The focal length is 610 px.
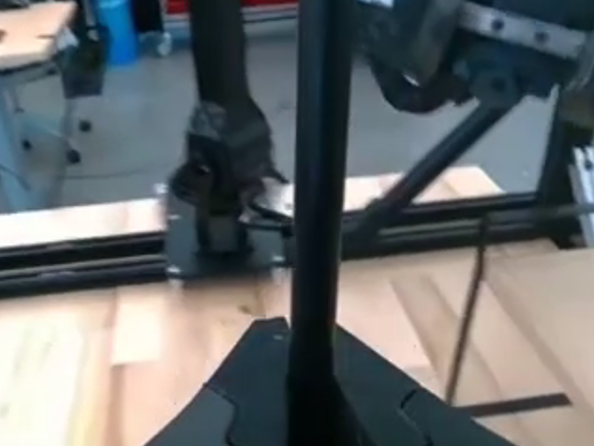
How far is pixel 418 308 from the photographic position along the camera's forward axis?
0.599 meters

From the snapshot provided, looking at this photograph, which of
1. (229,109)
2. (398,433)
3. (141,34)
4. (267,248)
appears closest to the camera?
(398,433)

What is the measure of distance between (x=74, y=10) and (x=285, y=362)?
2422 millimetres

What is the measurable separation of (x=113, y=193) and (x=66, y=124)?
783mm

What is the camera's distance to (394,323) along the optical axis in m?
0.580

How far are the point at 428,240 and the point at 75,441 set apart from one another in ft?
1.361

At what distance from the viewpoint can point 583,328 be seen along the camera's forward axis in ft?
1.158

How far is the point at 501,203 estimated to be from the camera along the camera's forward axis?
28.30 inches

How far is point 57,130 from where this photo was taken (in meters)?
3.128

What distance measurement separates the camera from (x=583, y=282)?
1.280 feet

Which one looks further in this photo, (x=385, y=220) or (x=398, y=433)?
(x=385, y=220)

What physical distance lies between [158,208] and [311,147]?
70.6 cm

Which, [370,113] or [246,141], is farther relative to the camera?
[370,113]

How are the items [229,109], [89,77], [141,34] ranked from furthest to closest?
[141,34]
[89,77]
[229,109]

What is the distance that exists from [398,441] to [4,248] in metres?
0.691

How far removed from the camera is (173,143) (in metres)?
3.106

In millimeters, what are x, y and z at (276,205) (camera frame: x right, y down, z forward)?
(-26, -20, 703)

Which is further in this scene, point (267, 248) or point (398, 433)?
point (267, 248)

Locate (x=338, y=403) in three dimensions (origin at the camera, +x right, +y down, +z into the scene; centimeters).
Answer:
(0.5, 2.3, 7.6)

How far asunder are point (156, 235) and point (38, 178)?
7.656ft

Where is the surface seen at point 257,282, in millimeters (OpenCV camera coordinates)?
(-43, 62, 637)

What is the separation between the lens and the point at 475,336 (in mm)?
566

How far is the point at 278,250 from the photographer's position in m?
0.649
